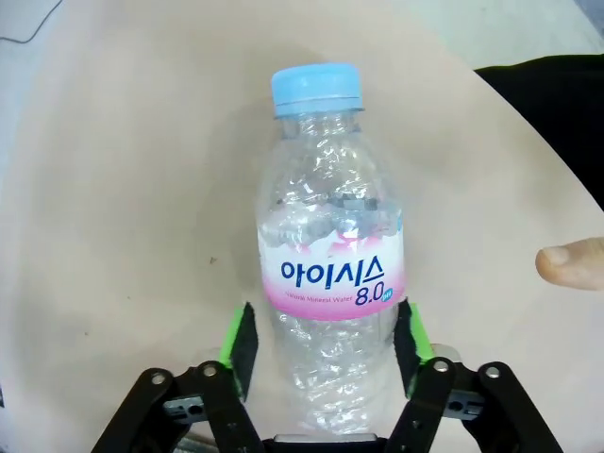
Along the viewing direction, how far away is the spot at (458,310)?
~188 millimeters
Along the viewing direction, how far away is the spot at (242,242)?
~161 millimeters
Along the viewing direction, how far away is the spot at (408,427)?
~74 millimeters
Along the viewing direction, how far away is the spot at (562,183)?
~169 millimeters
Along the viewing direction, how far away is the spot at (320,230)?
~110 millimeters
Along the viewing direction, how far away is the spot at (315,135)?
~109 millimeters
